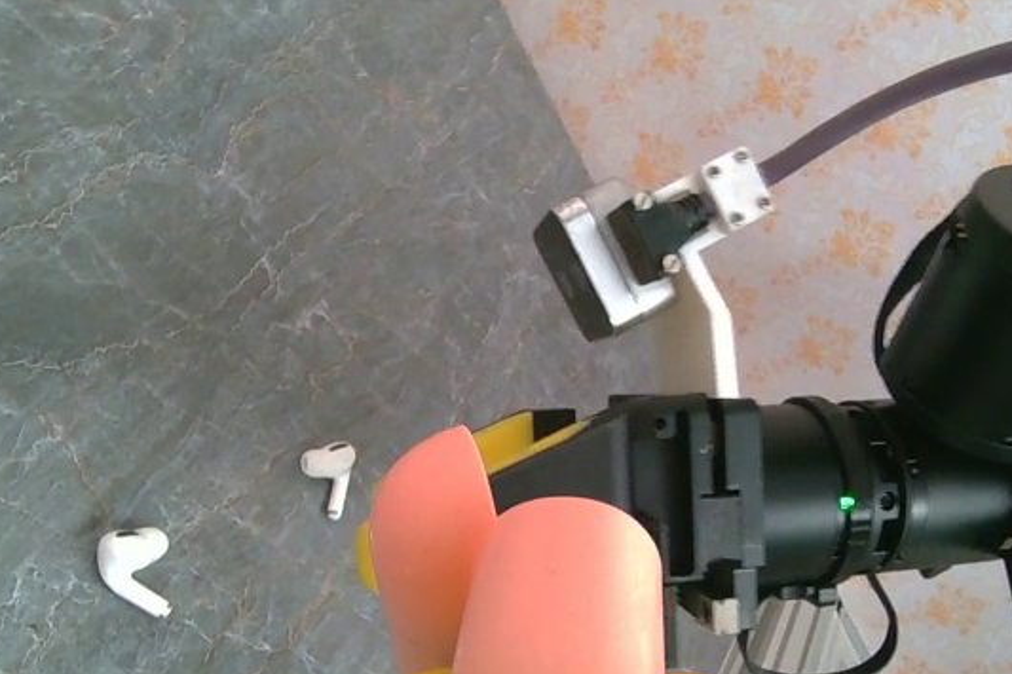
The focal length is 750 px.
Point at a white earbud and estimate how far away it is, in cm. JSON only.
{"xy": [128, 551], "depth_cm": 24.4}
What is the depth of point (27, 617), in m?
0.228
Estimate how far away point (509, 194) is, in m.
0.521
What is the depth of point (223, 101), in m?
0.352
